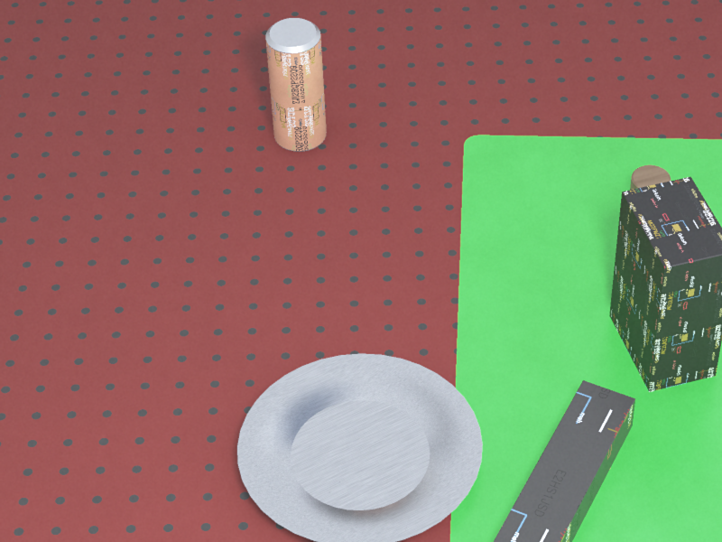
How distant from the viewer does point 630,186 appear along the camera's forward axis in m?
1.750

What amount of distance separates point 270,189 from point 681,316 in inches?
18.06

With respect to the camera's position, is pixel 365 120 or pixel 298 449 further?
pixel 365 120

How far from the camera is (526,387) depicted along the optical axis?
5.210 ft

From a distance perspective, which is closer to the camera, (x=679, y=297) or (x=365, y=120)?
(x=679, y=297)

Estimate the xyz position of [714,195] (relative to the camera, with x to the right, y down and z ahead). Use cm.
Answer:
(34.3, -7.3, 175.0)

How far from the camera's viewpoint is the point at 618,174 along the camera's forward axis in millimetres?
1774

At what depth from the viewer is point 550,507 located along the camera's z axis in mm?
1449

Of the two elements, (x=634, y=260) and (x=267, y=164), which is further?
(x=267, y=164)

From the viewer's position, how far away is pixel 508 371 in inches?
63.03

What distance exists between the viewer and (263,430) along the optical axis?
1.547 m

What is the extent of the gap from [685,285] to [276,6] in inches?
26.75

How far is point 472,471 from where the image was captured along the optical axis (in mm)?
1506

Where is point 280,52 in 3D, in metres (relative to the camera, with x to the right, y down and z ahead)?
(-0.077, -0.208, 1.720)

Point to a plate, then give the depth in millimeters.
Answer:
(359, 449), 1540 millimeters

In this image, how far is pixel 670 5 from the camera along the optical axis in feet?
6.428

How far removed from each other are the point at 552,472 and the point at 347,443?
7.25 inches

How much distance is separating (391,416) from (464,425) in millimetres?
66
